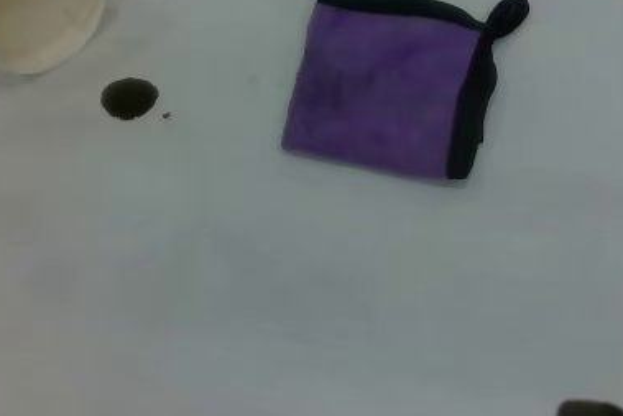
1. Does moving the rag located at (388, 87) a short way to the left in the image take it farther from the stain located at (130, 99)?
no
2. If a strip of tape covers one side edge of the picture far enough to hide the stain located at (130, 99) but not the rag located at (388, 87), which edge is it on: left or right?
left
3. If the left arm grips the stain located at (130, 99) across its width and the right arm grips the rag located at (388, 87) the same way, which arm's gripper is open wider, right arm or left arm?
right arm
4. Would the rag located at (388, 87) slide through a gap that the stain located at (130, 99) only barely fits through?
no
